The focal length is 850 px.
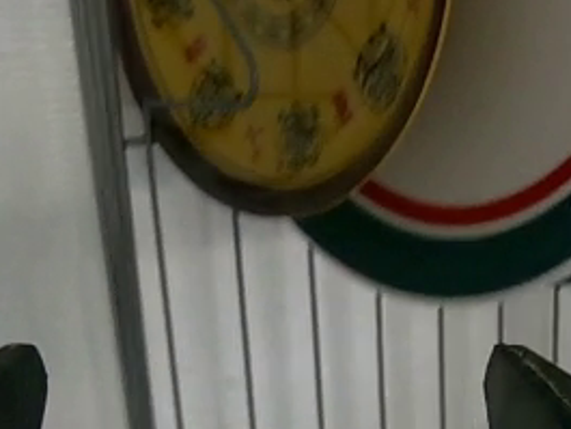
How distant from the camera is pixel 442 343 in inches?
15.13

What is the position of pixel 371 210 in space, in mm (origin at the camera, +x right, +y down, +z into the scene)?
(27, -1, 268)

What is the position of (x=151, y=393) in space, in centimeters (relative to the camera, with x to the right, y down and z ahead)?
(-5.4, 7.2, 33.7)

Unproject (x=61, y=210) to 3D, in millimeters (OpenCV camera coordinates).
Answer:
(-83, -1, 312)

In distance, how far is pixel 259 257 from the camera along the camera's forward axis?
34.4 cm

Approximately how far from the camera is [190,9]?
0.906ft

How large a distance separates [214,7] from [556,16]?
0.11m

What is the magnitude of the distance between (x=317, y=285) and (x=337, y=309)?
0.048ft

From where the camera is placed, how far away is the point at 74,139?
31.0 centimetres

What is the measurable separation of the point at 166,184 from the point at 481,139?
137 mm

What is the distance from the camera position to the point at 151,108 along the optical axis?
0.29 meters

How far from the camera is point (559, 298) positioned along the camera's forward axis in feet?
1.33

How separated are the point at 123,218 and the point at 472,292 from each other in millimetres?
147

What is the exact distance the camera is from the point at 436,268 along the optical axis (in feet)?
0.79

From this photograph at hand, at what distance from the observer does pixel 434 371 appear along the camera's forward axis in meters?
0.39

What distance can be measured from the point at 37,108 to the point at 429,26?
0.16m

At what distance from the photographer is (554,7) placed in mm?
206
